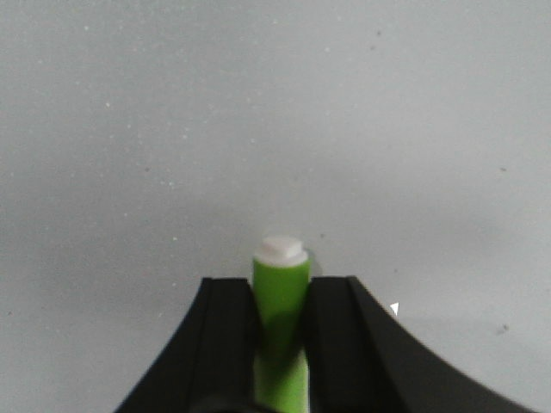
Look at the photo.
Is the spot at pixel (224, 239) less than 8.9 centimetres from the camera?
nope
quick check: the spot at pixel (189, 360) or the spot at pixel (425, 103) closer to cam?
I'd say the spot at pixel (189, 360).
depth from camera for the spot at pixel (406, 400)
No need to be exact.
7 centimetres from the camera.
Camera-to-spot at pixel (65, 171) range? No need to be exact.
It's about 12 centimetres away.
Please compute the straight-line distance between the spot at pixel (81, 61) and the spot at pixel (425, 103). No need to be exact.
Close to 10 centimetres.
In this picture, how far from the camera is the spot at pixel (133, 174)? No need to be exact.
Maybe 12 centimetres.
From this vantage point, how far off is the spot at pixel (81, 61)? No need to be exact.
It's roughly 12 centimetres from the lens.
